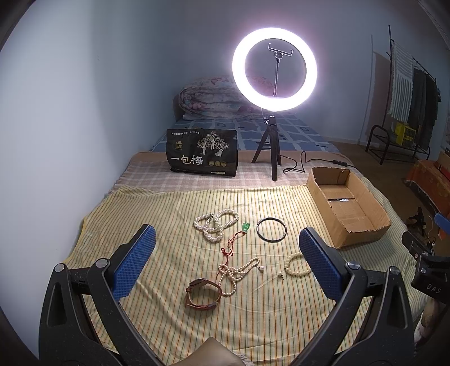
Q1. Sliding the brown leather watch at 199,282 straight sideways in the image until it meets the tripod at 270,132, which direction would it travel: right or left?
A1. Right

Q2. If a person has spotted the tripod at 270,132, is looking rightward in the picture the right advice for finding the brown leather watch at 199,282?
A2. No

